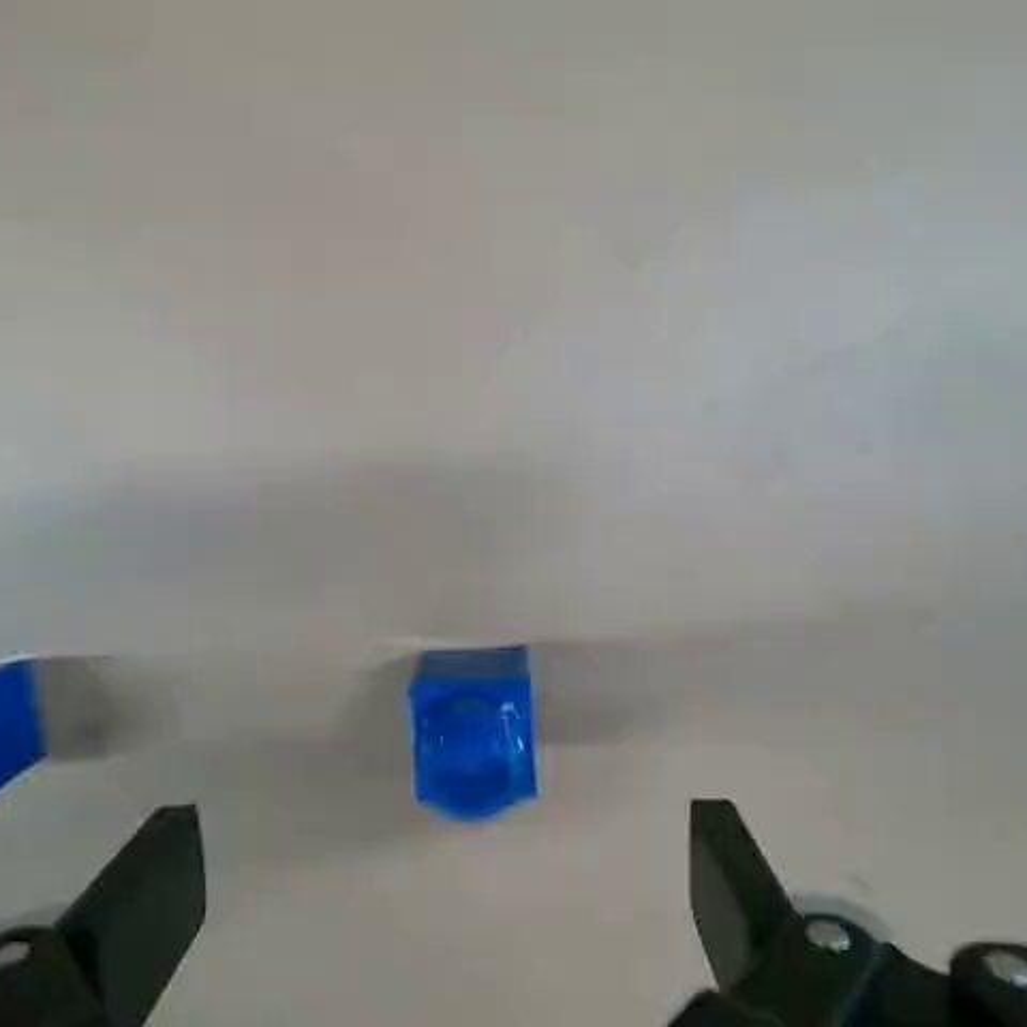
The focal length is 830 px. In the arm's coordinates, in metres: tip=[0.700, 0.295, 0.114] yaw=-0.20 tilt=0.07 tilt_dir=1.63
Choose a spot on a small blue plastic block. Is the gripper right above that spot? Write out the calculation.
Small blue plastic block: pixel (469, 694)
Where the gripper would land: (473, 708)
Gap right in the picture ≈ -0.002 m
Gap up in the picture ≈ 0.003 m
Picture right, in the arm's axes = (cos(yaw), sin(yaw)) = (cos(-0.20), sin(-0.20)) = (0.980, -0.199)
Picture up, in the arm's axes = (-sin(yaw), cos(yaw)) = (0.199, 0.980)
Move = gap right × picture right + gap up × picture up = -0.002 × (0.980, -0.199) + 0.003 × (0.199, 0.980) = (-0.001, 0.003) m
Target = tip + move = (0.700, 0.295) + (-0.001, 0.003) = (0.699, 0.298) m
Distance to move = √((-0.001)² + 0.003²) = 0.003 m
Lined up (within 0.02 m)? 0.003 < 0.02, so yes
